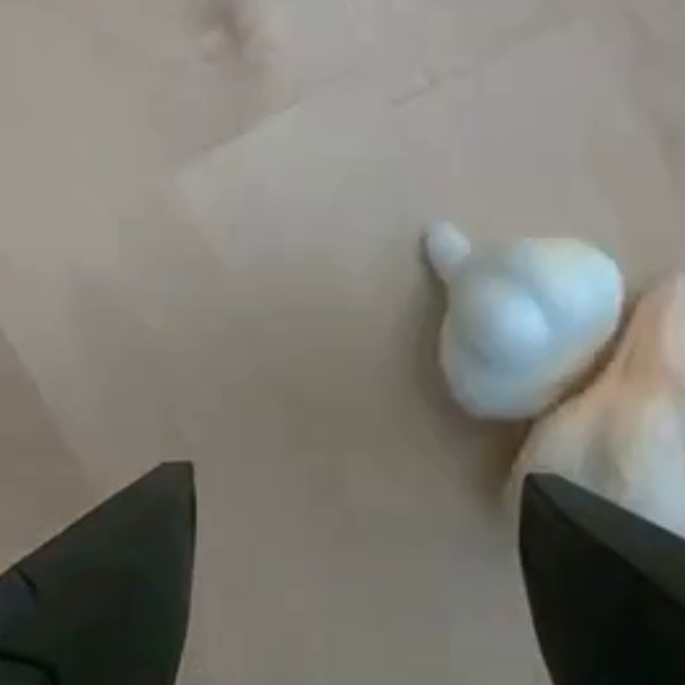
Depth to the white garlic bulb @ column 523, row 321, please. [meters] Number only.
0.145
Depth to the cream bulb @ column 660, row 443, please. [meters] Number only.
0.140
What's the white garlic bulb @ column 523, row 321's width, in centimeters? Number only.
3.1
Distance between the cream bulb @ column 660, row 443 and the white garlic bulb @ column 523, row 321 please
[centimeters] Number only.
3.0
